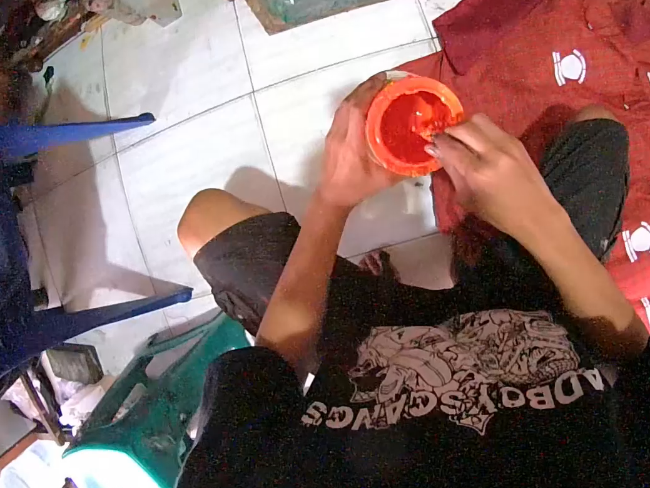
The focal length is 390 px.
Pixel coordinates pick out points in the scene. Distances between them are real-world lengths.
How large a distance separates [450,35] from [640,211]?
0.538 metres

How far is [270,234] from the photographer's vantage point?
533 mm

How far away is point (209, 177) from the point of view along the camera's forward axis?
0.811 metres

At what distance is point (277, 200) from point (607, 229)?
0.627 meters

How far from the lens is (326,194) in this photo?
452 millimetres

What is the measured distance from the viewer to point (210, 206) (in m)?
0.516

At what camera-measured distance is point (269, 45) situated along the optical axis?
0.739m

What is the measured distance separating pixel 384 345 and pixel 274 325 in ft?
0.463

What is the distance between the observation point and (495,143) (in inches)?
12.24

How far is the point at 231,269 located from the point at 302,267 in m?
0.114

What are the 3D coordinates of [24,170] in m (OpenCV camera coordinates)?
(-0.920, -0.196, 0.884)

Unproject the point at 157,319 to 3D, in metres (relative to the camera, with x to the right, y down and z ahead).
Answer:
(-0.424, 0.192, 0.893)

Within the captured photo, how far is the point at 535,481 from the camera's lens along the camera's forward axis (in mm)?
352

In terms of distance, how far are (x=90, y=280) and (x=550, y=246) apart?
1049 mm

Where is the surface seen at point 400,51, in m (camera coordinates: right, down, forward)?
(0.147, -0.393, 0.706)

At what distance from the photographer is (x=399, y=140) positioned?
43.3 centimetres

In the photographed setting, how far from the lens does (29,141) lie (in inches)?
34.22
